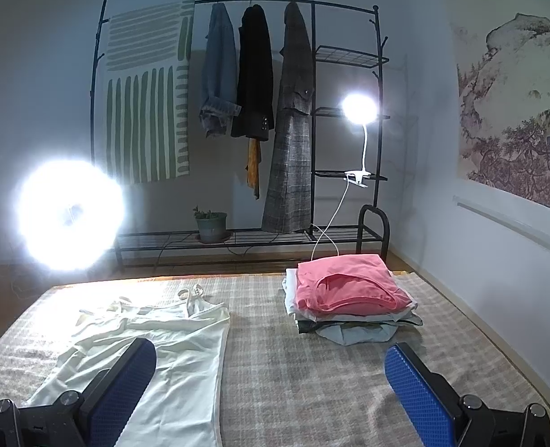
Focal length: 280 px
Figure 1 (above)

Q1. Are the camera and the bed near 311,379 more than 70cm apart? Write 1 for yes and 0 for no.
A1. 0

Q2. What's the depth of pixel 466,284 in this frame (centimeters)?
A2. About 109.1cm.

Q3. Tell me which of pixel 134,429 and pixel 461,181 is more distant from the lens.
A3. Pixel 461,181.

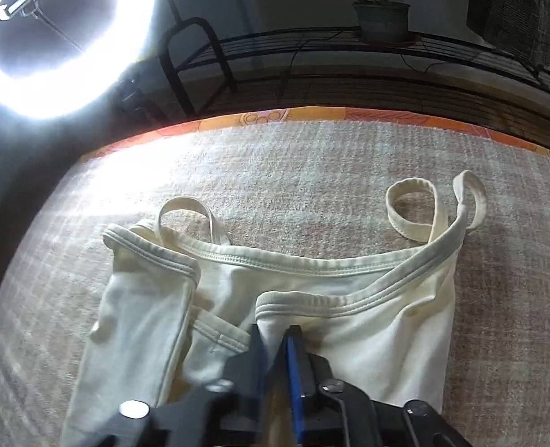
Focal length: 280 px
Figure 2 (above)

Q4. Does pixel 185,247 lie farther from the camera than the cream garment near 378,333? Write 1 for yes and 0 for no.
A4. 1

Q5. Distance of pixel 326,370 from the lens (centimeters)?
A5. About 8.3cm.

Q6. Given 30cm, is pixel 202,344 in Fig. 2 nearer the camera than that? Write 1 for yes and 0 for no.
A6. 1

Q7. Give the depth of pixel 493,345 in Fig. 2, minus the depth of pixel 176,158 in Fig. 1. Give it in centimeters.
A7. -110.0cm.

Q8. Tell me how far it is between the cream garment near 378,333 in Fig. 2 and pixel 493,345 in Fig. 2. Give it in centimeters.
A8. About 6.7cm.

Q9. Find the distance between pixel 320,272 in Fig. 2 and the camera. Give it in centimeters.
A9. About 13.8cm.

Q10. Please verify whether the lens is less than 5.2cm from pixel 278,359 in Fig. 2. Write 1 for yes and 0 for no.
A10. 0

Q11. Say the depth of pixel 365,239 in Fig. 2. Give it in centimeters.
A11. About 15.2cm.

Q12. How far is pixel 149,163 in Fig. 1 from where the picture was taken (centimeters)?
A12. About 117.8cm.

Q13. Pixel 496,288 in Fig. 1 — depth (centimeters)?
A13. About 87.2cm.

